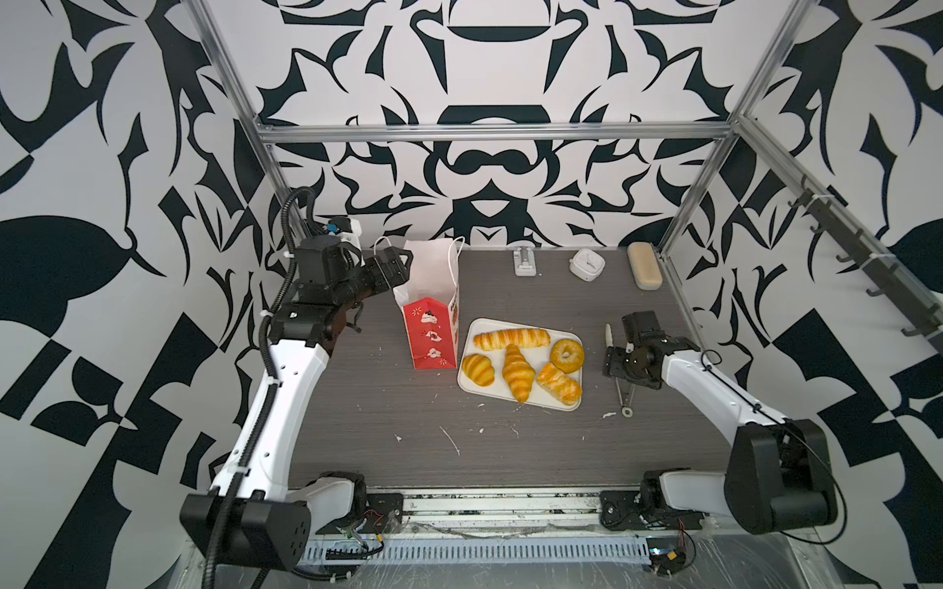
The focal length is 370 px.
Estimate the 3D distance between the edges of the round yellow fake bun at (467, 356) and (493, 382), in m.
0.090
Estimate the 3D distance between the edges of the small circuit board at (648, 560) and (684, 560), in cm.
6.7
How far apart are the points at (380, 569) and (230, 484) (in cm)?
45.8
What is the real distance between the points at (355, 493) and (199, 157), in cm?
74.2
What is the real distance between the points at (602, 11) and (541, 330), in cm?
73.4
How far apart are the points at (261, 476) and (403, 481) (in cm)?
46.3
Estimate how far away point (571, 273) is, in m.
1.162
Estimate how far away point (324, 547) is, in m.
0.719
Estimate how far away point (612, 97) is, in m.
0.900
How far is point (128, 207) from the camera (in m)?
0.605
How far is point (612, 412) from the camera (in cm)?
88.7
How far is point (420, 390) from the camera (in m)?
0.923
